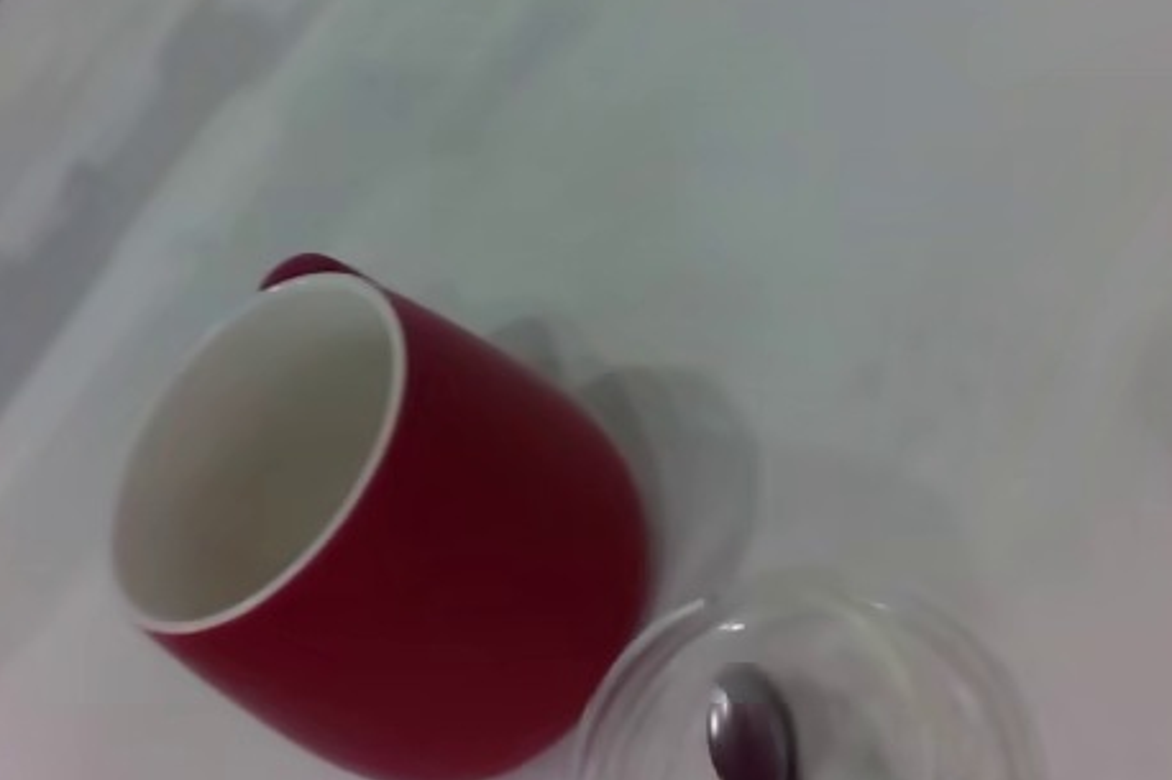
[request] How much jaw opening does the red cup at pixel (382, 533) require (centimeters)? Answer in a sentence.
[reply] The breadth of the red cup at pixel (382, 533) is about 10.4cm.
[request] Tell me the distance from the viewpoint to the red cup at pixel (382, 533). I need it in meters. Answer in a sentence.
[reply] In camera coordinates, the red cup at pixel (382, 533) has a depth of 0.266m.
